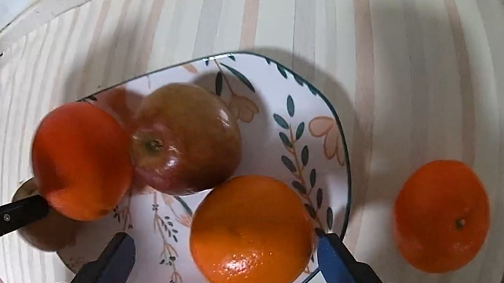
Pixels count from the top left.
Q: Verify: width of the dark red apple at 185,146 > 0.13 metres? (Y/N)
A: N
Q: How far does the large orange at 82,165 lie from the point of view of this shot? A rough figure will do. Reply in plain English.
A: About 0.14 metres.
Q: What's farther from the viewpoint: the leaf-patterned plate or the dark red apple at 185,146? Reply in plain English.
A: My answer is the leaf-patterned plate.
